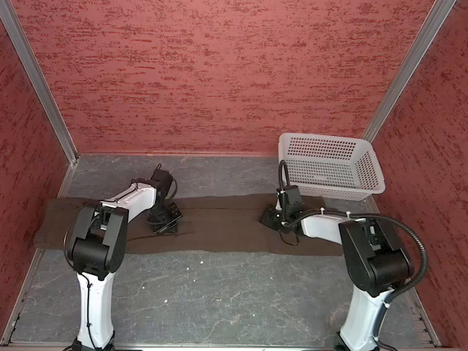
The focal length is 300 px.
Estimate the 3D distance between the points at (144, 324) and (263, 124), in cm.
79.9
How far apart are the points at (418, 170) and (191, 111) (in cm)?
76.8
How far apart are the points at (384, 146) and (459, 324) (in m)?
0.607
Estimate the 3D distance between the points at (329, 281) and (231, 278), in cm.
30.1
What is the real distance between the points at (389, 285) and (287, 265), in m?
0.399
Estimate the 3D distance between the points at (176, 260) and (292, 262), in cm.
36.9
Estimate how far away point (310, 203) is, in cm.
110.1
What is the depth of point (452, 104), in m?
0.806
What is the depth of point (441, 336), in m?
0.841
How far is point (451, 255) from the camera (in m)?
0.805
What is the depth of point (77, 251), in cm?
56.4
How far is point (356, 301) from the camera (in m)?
0.599
